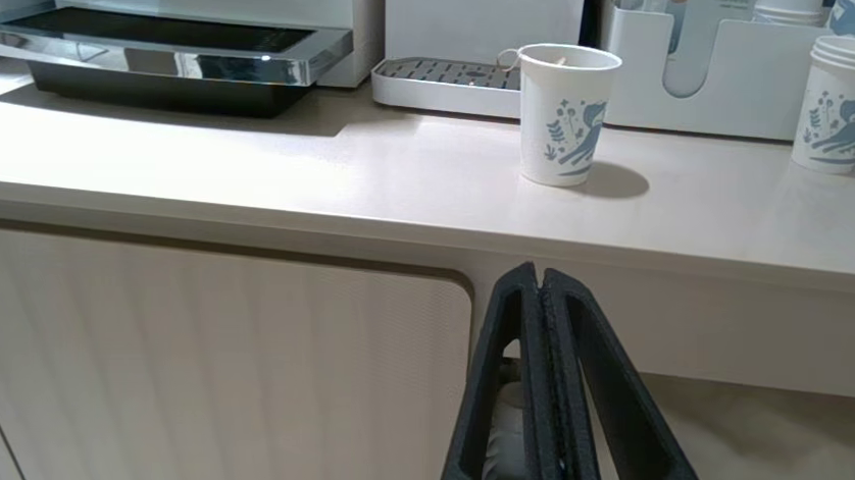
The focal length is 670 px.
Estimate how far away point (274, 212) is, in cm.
44.4
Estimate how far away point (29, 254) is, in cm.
47.5
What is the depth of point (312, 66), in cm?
54.7
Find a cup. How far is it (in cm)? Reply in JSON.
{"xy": [569, 70], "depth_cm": 45.1}
